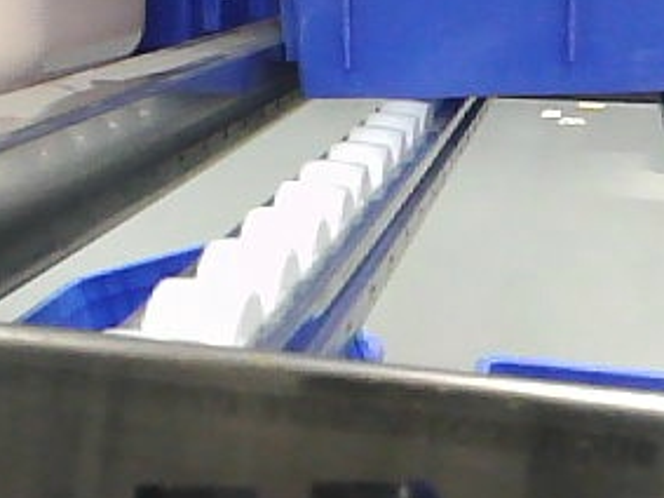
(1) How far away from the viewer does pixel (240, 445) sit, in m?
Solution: 0.144 m
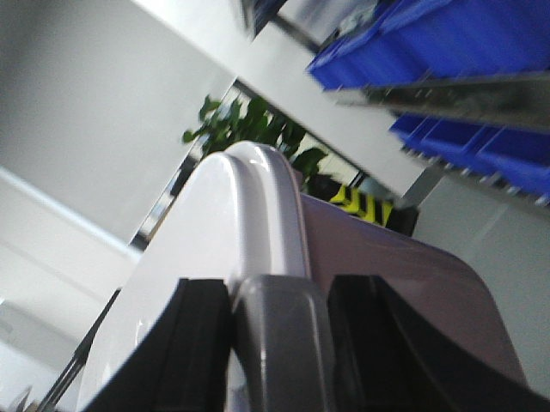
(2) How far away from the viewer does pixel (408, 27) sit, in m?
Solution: 0.850 m
